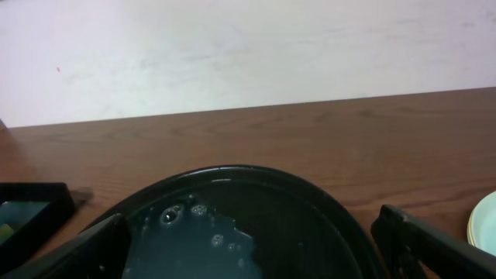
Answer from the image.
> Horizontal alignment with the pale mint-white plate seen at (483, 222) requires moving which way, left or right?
right
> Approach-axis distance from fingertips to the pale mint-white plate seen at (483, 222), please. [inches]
4.9
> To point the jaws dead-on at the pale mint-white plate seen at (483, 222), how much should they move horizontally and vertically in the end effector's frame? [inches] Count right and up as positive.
(9.4, -4.3)
